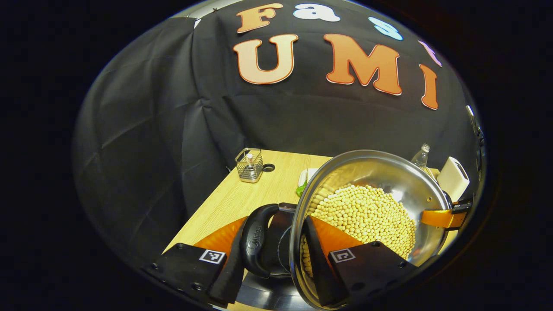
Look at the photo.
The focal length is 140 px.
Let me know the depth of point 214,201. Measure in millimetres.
422 mm
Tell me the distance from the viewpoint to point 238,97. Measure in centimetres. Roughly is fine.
67 cm
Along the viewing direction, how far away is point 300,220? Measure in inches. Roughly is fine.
5 in
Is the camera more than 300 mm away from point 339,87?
Yes
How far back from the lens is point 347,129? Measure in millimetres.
569 mm
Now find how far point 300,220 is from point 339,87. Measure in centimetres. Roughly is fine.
60 cm
